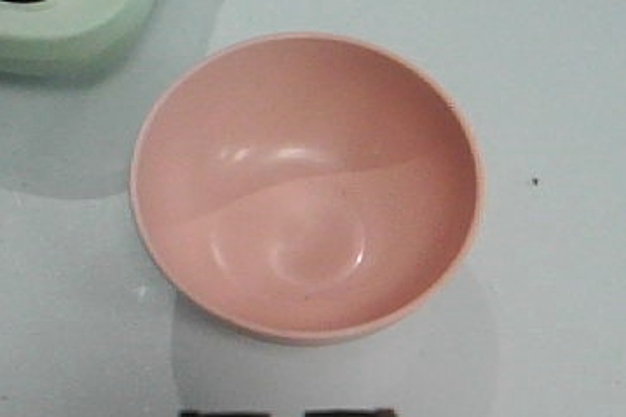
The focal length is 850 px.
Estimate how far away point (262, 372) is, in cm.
34.3
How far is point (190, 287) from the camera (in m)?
0.32
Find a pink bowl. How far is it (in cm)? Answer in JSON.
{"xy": [306, 173], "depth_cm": 36.8}
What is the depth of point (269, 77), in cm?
34.3
